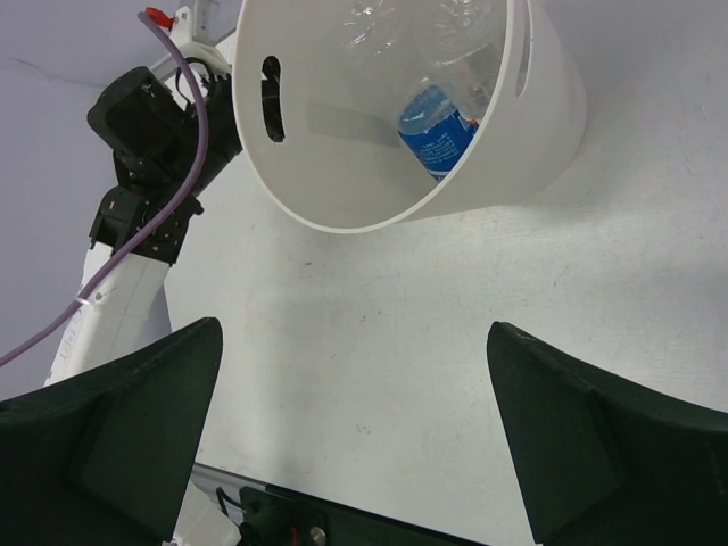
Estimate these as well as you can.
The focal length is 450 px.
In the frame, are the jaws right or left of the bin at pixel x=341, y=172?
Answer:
right
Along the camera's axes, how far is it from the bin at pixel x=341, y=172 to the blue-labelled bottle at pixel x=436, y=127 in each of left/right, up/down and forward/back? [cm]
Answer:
7.6 cm to the right / 3.6 cm up / 0.0 cm forward
